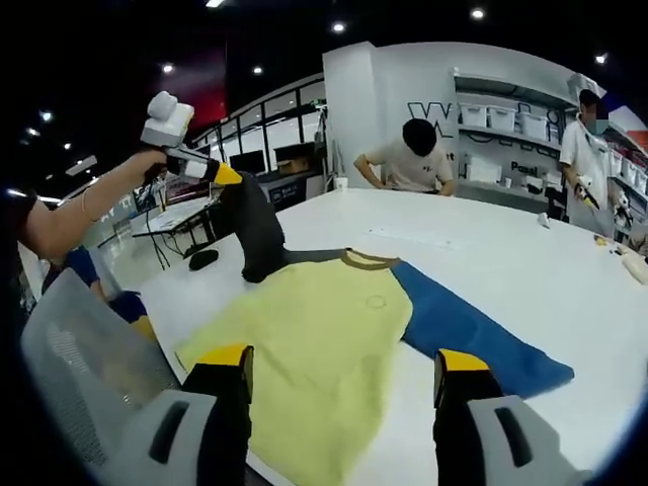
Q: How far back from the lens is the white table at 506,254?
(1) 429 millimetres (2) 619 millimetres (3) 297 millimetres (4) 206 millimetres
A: (1)
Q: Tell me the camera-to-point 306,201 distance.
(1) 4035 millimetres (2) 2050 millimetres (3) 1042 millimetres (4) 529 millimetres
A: (3)
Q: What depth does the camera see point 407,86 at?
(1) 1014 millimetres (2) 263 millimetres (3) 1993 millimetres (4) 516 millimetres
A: (3)
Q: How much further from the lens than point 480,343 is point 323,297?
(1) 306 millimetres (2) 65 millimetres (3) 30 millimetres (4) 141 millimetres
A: (4)
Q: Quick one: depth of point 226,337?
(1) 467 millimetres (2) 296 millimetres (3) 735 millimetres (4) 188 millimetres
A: (2)
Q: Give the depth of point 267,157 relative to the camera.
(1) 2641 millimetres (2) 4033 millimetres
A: (2)
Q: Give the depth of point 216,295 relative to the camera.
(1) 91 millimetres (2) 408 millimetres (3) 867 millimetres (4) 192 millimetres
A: (2)
